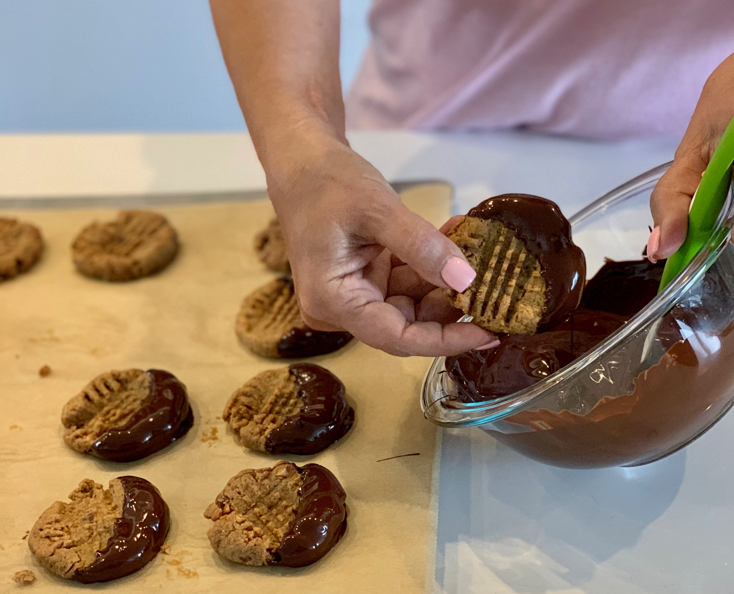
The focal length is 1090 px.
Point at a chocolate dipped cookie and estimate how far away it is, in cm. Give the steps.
Position in the image: (519, 264)
Endpoints: (504, 195), (532, 333)
Size in the image = √((532 − 504)² + (333 − 195)²) = 141 px
Actual size ≈ 6.5 cm
Distance = focal length × actual size / size in the image = 1090 × 6.5 / 141 = 50.2 cm
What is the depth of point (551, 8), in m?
0.73
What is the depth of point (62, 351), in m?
0.69
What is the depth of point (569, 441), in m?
0.52
